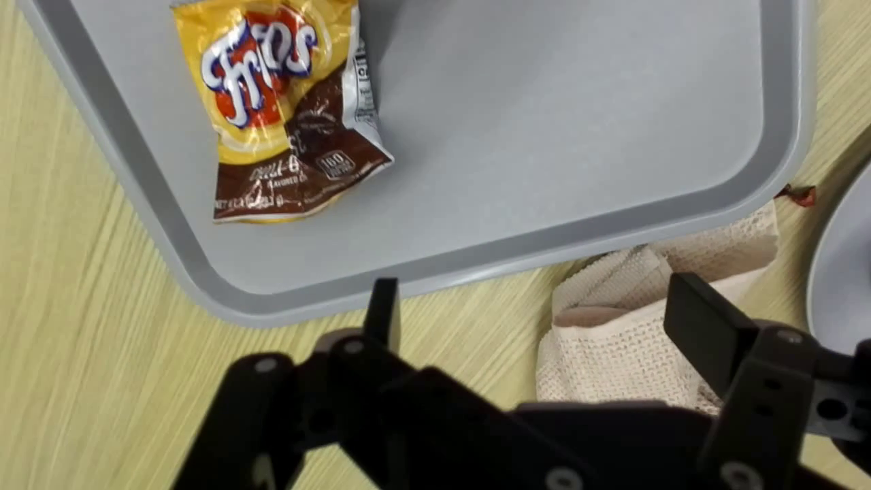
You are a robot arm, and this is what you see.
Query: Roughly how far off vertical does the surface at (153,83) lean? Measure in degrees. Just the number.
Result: 90
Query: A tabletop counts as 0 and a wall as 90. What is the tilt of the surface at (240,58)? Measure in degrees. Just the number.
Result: 12
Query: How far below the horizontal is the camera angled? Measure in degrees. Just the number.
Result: 65
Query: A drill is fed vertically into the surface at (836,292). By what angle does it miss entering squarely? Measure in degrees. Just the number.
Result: 14
